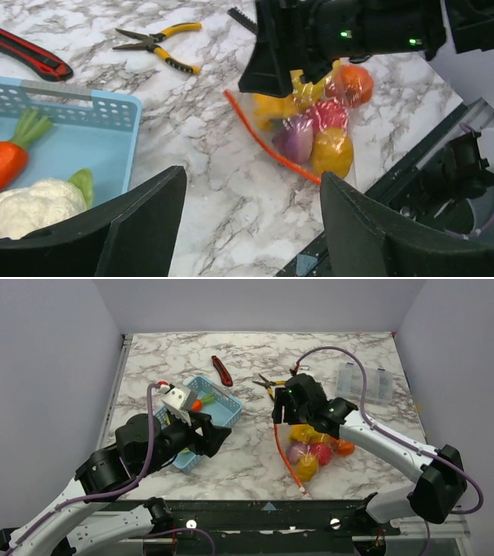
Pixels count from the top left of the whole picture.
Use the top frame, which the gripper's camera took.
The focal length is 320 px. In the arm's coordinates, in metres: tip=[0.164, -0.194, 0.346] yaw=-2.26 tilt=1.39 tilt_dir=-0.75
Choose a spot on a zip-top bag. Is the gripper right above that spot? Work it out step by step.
Zip-top bag: pixel (282, 123)
Where the gripper would land: (190, 266)
Gap right in the image ≈ 0.115 m
Gap up in the image ≈ 0.208 m
Image right, in the arm's axes = (cos(yaw), sin(yaw)) = (cos(-2.26), sin(-2.26)) = (-0.636, -0.772)
Image up, in the arm's axes = (-sin(yaw), cos(yaw)) = (0.772, -0.636)
Move = gap right * image right + gap up * image up = 0.115 * (-0.636, -0.772) + 0.208 * (0.772, -0.636) = (0.087, -0.221) m
Goal = tip + move = (0.164, -0.194) + (0.087, -0.221) = (0.251, -0.415) m
Distance to move = sqrt(0.087^2 + (-0.221)^2) = 0.238 m
Lined up (within 0.02 m)? 0.238 >= 0.02, so no
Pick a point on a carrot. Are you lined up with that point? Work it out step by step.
Carrot: pixel (12, 158)
Where the gripper would land: (190, 266)
Gap right in the image ≈ -0.233 m
Gap up in the image ≈ 0.113 m
Image right, in the arm's axes = (cos(yaw), sin(yaw)) = (cos(-2.26), sin(-2.26)) = (-0.636, -0.772)
Image up, in the arm's axes = (-sin(yaw), cos(yaw)) = (0.772, -0.636)
Move = gap right * image right + gap up * image up = -0.233 * (-0.636, -0.772) + 0.113 * (0.772, -0.636) = (0.235, 0.108) m
Goal = tip + move = (0.164, -0.194) + (0.235, 0.108) = (0.399, -0.086) m
Distance to move = sqrt(0.235^2 + 0.108^2) = 0.259 m
Lined up (within 0.02 m)? 0.259 >= 0.02, so no
